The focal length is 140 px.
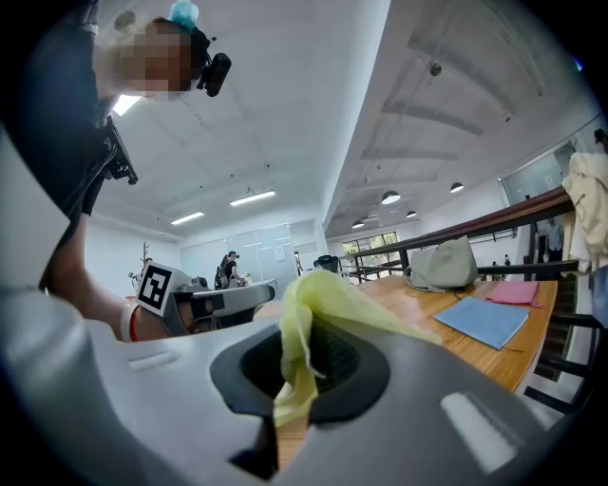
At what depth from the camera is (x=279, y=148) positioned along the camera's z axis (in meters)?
3.097

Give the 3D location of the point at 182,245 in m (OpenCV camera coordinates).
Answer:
(-4.463, 0.097, 4.395)

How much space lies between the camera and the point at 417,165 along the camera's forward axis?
3.860 m

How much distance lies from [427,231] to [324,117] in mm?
6776

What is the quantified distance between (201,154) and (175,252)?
12.019 feet

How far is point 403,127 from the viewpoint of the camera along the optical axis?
8.085ft

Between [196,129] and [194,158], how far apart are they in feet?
2.588

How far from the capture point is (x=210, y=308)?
142mm

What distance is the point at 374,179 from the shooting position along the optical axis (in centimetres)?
461.5

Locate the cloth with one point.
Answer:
(323, 298)

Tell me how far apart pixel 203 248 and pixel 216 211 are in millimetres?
1380

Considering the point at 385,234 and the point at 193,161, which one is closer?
the point at 193,161

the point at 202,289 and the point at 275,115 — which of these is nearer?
the point at 202,289

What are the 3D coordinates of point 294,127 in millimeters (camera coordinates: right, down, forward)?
(-180, -2495, 2607)

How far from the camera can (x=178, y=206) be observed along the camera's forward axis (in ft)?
12.910

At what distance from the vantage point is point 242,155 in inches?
118.48

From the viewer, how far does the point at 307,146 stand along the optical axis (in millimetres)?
3197

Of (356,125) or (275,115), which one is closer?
(356,125)
